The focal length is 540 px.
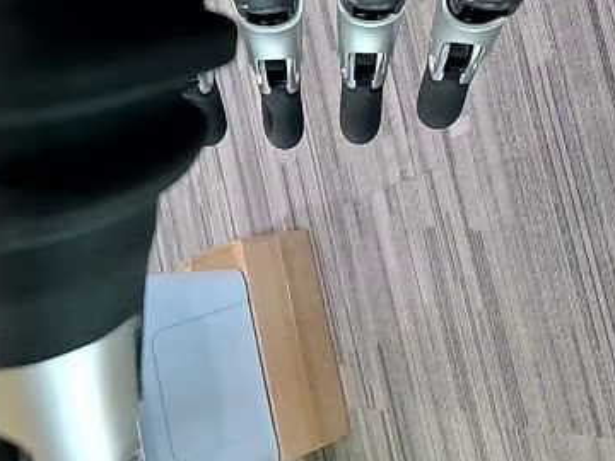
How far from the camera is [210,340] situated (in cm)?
86.6

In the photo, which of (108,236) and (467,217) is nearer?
(108,236)

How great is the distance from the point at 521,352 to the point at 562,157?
247 mm

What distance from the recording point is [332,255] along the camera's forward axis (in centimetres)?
94.1

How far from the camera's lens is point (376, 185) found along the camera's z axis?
82.1 cm

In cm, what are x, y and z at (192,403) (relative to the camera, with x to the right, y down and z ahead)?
(-17.2, 26.1, 83.4)

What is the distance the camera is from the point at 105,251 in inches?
2.61

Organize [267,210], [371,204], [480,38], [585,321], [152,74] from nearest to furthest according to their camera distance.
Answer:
[152,74] < [480,38] < [585,321] < [371,204] < [267,210]

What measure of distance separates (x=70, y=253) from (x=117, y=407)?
0.092ft

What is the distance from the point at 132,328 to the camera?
3.04 inches

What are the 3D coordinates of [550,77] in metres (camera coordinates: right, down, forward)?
(0.255, -0.160, 0.551)

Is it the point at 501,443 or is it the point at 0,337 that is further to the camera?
the point at 501,443

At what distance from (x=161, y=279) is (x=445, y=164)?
450 mm

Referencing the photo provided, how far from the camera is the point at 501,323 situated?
26.48 inches

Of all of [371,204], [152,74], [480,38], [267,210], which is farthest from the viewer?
[267,210]

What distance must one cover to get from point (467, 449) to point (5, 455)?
31.17 inches

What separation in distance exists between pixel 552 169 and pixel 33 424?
0.588 m

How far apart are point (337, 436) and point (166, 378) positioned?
1.123 feet

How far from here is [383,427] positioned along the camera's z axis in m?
0.914

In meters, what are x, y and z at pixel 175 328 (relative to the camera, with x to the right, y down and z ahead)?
(-0.198, 0.148, 0.833)

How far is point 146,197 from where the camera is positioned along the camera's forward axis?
0.222ft

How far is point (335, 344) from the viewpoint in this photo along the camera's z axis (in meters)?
0.980
